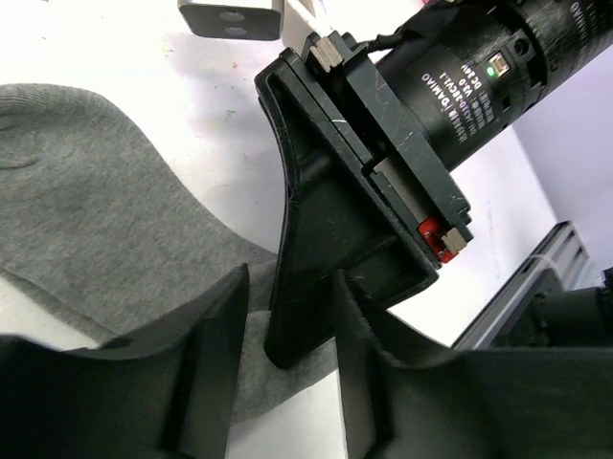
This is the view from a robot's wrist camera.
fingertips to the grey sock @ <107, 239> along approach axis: 0.7 in
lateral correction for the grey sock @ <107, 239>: left by 3.2 in
